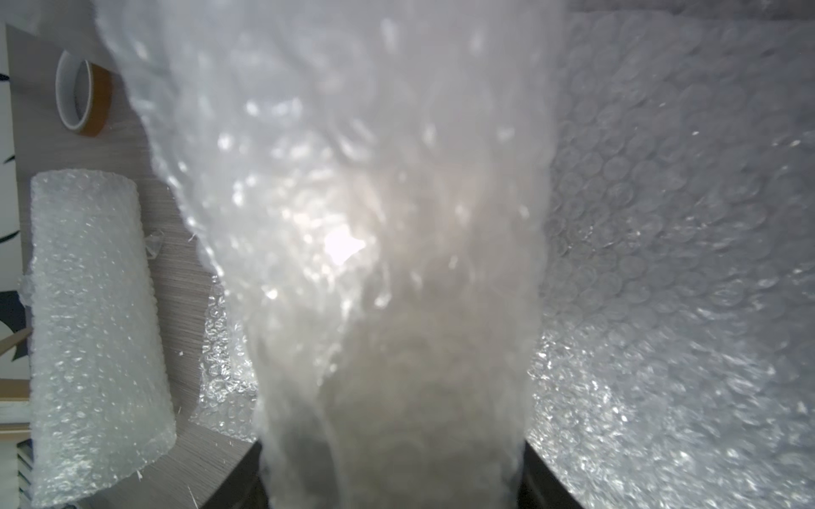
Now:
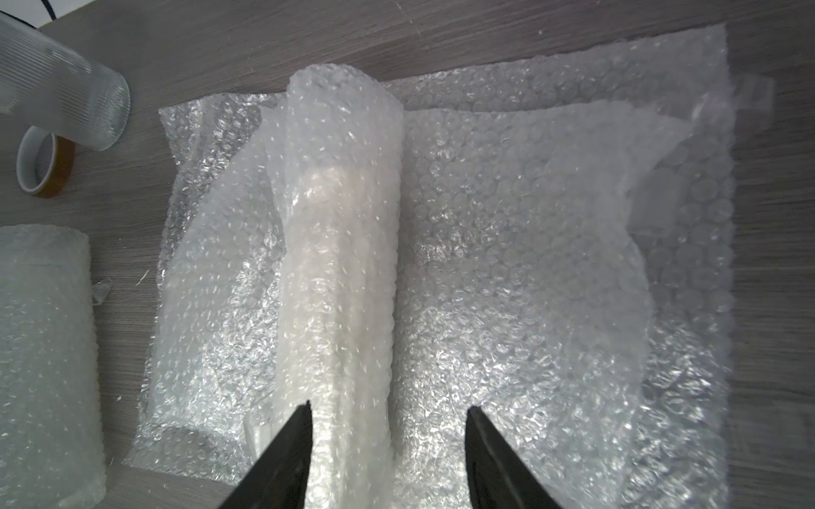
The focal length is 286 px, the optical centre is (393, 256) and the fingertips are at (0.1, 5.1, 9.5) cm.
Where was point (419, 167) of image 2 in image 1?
[581, 112]
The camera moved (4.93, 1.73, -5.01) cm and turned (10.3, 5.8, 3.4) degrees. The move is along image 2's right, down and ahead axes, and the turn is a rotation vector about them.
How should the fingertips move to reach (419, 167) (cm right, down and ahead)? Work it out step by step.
Match in image 1: (581, 112)
Lens distortion: small
With the camera's turn undone = (581, 112) rotated by (-10.3, -5.8, -3.4) degrees = (525, 169)
Parallax in x = 525 - 419 = 106 px
Pixels from centre = 525 - 393 = 132 px
Depth = (focal length × move right - pixels from centre × move ahead) / parallax = (286 × 4.93 - 132 × (-5.01)) / 106 = (1409.98 - (-661.32)) / 106 = 2071.3 / 106 = 19.5 cm
Right of the camera ≈ 1.8 cm
Down from the camera ≈ -5.7 cm
Offset = (right, down, depth) - fingertips = (1.8, -5.7, 19.5) - (0.1, 5.1, 9.5) = (1.7, -10.8, 10.0) cm
Would closing now pinch that exact spot? no
